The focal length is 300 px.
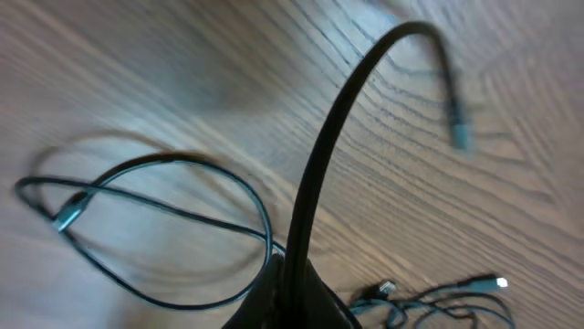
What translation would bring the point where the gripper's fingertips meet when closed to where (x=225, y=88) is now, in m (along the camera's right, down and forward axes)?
(-0.036, -0.076, 0.069)

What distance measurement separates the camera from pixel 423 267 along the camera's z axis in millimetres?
266

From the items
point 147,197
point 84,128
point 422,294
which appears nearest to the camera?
point 84,128

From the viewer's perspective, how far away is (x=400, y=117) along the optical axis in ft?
0.59

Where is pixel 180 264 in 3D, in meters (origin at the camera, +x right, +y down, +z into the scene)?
(-0.095, 0.084, 0.249)

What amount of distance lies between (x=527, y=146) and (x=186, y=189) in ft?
0.76

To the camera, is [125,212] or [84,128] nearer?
[84,128]

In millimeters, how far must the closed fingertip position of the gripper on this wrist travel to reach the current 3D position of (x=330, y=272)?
183

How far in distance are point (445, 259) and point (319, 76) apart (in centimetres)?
20.4

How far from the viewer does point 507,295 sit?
30.1 centimetres

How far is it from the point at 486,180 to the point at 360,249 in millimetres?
108

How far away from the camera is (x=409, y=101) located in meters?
0.17

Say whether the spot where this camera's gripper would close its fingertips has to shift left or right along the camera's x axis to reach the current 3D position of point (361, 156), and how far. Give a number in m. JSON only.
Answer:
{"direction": "right", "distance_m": 0.046}

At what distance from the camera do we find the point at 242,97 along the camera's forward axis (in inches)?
6.59

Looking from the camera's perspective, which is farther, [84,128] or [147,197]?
[147,197]

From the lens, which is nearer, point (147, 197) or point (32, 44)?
point (32, 44)

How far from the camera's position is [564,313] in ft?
1.07

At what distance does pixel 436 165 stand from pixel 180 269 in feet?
0.72

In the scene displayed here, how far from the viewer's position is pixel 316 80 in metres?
0.16

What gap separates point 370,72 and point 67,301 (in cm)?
32.7

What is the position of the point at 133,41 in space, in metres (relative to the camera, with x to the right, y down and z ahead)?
(-0.080, -0.062, 0.148)

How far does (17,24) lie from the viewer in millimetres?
141

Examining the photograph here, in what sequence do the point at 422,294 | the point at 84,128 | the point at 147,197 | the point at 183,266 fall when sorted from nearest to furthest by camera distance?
the point at 84,128 < the point at 147,197 < the point at 183,266 < the point at 422,294

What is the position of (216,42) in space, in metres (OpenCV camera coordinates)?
(-0.039, -0.062, 0.150)

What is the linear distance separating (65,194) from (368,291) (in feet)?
0.86

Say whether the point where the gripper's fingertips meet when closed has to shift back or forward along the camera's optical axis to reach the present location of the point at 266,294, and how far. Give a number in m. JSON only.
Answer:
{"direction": "back", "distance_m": 0.027}

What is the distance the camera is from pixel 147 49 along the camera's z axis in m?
0.15
